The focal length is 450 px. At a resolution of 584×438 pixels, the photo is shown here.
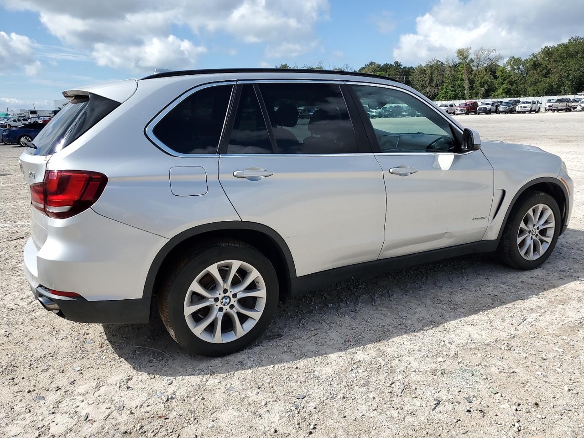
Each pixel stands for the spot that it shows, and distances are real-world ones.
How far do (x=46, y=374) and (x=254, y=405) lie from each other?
57.0 inches

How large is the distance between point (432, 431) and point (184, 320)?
5.28 ft

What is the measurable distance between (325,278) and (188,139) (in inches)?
56.2

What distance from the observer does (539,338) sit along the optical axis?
10.8ft

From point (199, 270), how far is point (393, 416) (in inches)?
56.8

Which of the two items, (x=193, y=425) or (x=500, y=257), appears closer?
(x=193, y=425)

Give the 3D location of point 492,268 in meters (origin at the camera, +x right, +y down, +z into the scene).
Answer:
(2.11, 0.52, 4.70)

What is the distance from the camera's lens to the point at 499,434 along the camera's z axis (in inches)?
92.6

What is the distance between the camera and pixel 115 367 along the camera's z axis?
3.04 metres

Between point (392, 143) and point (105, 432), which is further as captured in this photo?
point (392, 143)

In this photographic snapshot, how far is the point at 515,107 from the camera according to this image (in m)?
53.2

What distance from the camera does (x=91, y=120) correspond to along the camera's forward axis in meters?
2.76

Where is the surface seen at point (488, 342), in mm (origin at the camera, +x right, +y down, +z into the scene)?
(1422, 895, 3230)

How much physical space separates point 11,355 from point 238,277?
5.71ft

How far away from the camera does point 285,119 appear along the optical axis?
10.6 ft

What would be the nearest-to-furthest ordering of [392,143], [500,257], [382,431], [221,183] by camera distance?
[382,431] → [221,183] → [392,143] → [500,257]

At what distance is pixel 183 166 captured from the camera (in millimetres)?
2775

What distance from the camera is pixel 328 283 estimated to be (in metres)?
3.42

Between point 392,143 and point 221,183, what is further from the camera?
point 392,143

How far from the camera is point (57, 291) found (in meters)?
2.69

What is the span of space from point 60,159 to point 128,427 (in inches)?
61.6

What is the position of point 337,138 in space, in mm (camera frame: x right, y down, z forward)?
(343, -612, 3379)

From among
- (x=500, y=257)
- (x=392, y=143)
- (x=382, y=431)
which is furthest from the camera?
(x=500, y=257)
